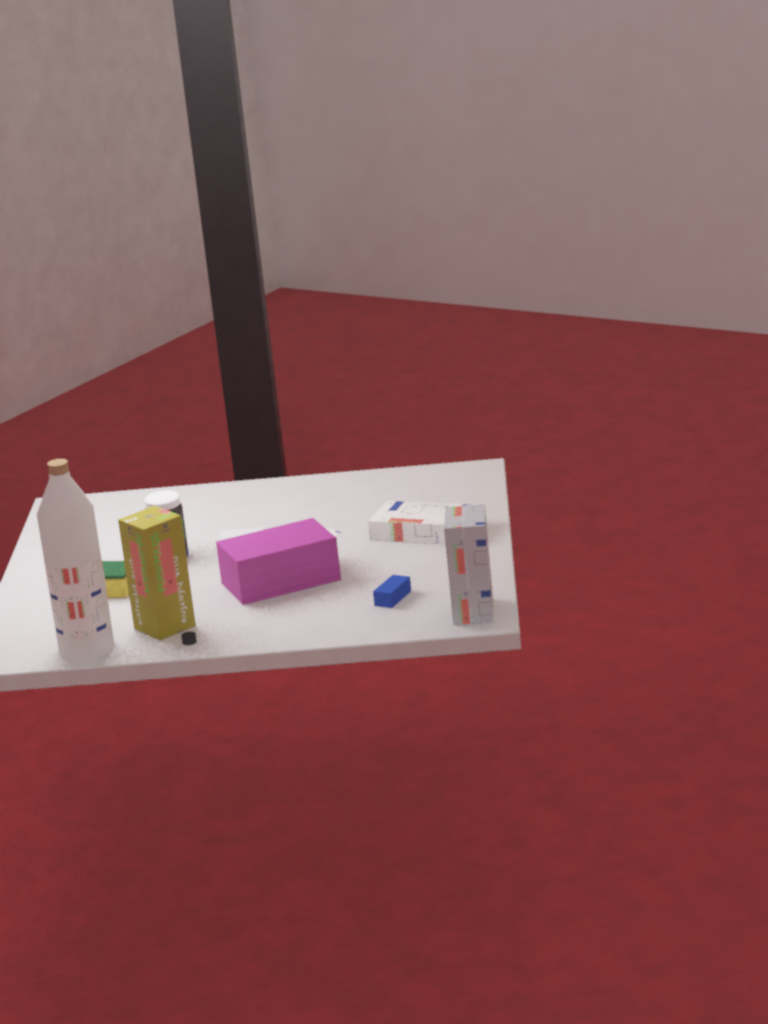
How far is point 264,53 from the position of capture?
7.446m

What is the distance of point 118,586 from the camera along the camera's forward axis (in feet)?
12.724

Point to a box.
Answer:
[157,572]

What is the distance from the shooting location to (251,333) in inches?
223.39

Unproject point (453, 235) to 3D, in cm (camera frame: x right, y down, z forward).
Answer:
(21.3, -84.8, 729.3)

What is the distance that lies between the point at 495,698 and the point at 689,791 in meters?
0.566

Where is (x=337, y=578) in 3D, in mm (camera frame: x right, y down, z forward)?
(-76, 108, 3863)

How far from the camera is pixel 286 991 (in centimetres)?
387.6

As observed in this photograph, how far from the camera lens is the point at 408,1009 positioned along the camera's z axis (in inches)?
149.32

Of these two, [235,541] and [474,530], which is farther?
[235,541]

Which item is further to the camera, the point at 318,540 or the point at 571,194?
the point at 571,194

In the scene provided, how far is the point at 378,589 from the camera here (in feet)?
12.308

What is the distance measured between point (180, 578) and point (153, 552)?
0.072 m

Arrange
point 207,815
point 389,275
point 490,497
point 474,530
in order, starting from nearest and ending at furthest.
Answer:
point 474,530 < point 490,497 < point 207,815 < point 389,275

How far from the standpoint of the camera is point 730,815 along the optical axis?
4.267 m

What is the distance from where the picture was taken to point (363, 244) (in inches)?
295.22

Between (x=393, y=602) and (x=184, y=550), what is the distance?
33.9 centimetres

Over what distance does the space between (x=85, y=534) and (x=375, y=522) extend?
1.918ft
